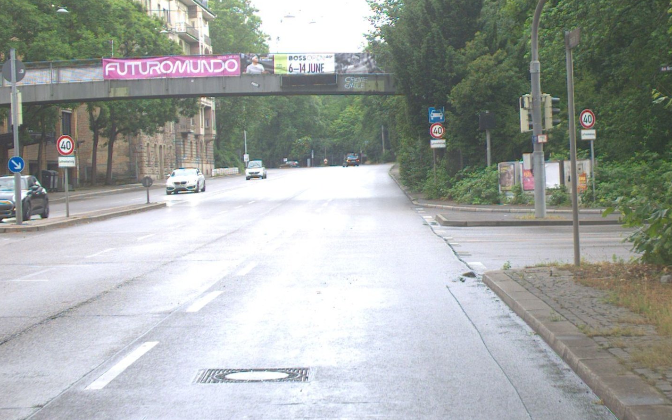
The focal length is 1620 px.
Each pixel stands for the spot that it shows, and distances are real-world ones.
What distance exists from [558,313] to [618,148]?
133ft

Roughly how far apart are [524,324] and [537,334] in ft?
3.00

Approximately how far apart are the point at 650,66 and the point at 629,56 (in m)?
5.23

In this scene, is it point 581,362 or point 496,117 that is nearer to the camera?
point 581,362

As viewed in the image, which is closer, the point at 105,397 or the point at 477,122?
the point at 105,397

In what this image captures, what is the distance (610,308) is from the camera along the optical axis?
15404 millimetres

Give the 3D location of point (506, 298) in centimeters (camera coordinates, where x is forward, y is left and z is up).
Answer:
(1831, -193, -99)

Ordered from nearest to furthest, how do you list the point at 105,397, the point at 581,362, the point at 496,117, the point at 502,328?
1. the point at 105,397
2. the point at 581,362
3. the point at 502,328
4. the point at 496,117

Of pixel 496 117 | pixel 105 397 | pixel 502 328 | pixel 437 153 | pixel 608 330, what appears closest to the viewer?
pixel 105 397

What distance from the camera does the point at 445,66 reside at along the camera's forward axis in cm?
6018

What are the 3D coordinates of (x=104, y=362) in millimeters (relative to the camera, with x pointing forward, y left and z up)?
(13057, 1857, -1220)

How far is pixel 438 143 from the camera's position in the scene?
221 ft

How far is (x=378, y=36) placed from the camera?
228 ft

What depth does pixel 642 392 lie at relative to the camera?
9.93m

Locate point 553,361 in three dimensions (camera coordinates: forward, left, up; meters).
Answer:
(12.26, -1.65, -1.14)

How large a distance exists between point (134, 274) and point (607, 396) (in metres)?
14.5

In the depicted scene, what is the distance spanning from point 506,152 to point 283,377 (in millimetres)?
46796

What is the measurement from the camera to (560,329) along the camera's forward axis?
545 inches

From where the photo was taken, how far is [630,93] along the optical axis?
62.2 metres

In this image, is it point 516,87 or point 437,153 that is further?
point 437,153

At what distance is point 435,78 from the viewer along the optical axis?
60273mm

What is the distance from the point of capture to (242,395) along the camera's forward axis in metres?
11.0

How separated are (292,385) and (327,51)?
199ft
